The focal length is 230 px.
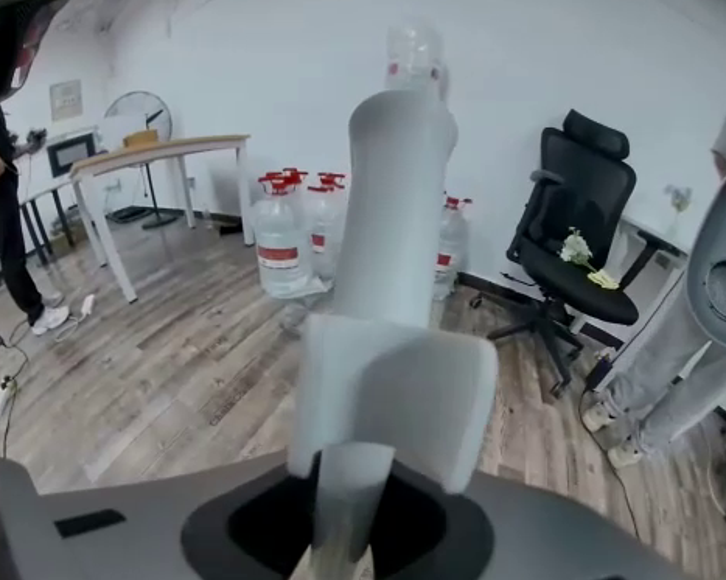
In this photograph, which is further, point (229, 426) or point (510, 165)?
point (510, 165)

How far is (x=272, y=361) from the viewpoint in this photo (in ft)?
2.45

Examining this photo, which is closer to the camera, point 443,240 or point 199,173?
point 443,240

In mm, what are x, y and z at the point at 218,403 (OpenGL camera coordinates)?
(-435, -330, -574)

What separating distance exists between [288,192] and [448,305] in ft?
3.11

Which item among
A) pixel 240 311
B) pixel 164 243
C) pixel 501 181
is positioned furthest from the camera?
pixel 164 243

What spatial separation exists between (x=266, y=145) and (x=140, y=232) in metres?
1.62

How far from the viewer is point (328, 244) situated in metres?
1.20

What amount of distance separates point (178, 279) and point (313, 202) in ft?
2.89

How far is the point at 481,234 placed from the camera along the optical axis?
1272mm

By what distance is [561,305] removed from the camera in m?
0.84

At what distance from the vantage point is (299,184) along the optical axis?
3.293ft

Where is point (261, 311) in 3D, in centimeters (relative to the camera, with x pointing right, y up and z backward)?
(-44.4, -8.8, -97.2)

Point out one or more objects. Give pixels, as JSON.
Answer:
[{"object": "dustpan", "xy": [398, 207]}]

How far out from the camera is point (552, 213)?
3.044 ft

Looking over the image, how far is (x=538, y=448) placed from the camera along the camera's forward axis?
0.56 m

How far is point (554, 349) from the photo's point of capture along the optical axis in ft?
2.73

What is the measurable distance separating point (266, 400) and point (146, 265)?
143.7cm
